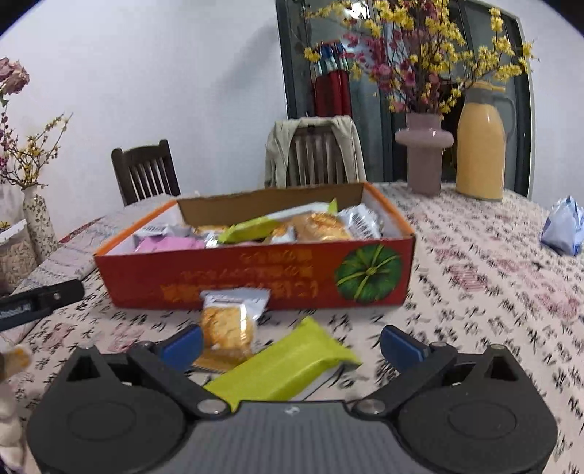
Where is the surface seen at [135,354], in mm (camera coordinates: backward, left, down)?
(-74, 51, 30)

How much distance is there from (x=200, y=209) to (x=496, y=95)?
747 mm

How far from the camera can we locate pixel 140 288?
25.0 cm

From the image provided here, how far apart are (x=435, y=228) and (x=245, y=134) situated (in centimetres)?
175.5

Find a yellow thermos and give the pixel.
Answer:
[481, 146]

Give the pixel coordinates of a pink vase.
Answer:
[423, 160]

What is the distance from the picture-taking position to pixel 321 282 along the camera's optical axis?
231 millimetres

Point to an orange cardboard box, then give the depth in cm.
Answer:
(255, 277), 23.2 cm

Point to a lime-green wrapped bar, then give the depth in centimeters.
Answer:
(284,364), 16.5 centimeters

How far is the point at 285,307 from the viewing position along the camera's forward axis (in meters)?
0.248

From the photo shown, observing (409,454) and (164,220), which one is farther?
(164,220)

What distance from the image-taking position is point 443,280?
0.880 ft

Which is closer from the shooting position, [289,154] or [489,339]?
[489,339]

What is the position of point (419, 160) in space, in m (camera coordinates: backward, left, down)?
(-0.567, -0.302, -0.244)

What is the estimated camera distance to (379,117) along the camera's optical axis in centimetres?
197.6

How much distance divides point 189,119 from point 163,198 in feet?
3.386

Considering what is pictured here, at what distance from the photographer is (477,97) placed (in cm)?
45.7

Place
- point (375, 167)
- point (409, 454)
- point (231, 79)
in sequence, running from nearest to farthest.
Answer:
1. point (409, 454)
2. point (231, 79)
3. point (375, 167)

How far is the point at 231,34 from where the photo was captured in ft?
4.703

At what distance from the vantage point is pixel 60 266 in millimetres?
388

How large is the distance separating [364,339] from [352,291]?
1.78 inches

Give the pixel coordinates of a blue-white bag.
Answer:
(564, 228)
